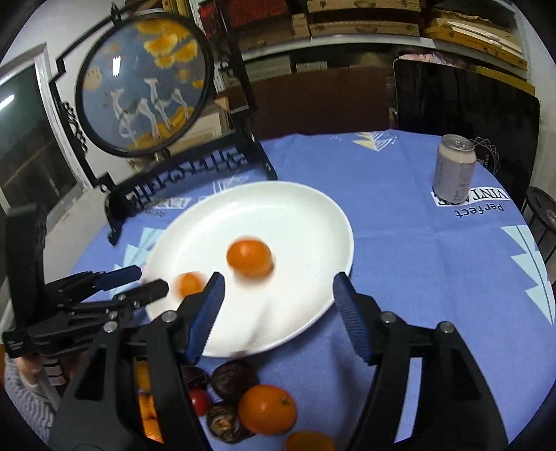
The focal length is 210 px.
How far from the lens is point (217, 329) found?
19.0 cm

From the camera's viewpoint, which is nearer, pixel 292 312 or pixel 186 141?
pixel 292 312

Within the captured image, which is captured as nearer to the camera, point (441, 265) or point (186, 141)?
point (441, 265)

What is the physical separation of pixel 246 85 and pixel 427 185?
0.364 m

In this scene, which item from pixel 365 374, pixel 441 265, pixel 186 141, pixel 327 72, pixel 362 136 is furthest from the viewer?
pixel 186 141

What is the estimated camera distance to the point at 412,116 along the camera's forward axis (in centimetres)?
71.9

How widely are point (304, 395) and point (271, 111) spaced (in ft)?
3.662

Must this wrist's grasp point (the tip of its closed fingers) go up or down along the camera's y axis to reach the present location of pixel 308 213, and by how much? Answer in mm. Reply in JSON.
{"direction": "up", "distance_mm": 45}

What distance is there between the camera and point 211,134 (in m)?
1.112

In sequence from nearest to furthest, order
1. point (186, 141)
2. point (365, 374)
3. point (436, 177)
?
point (365, 374)
point (436, 177)
point (186, 141)

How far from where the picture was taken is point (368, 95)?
80.2 centimetres

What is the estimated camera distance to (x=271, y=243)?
0.867 ft

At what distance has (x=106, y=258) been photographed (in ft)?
1.097

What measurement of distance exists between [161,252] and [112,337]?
22.9 cm

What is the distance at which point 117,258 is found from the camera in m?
0.322

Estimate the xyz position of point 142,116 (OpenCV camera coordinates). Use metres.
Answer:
(-0.259, -0.199, 0.314)

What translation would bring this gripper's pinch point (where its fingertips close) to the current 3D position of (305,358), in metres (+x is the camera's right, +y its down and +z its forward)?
(0.023, 0.085, 0.029)

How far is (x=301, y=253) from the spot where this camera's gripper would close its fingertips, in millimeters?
116

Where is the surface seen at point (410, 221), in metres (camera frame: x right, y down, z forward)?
(0.173, 0.002, 0.242)

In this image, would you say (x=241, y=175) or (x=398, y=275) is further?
(x=241, y=175)

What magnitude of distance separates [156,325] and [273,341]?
10.4cm

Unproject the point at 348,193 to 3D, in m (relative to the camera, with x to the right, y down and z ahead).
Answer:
(0.107, -0.040, 0.313)

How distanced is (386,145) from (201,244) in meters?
0.409

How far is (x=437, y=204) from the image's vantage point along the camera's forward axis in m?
0.249

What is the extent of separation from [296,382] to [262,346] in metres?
0.051

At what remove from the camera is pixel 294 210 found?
0.961 ft

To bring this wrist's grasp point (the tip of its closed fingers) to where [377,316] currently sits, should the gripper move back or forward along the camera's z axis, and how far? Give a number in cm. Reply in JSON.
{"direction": "back", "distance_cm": 5.4}
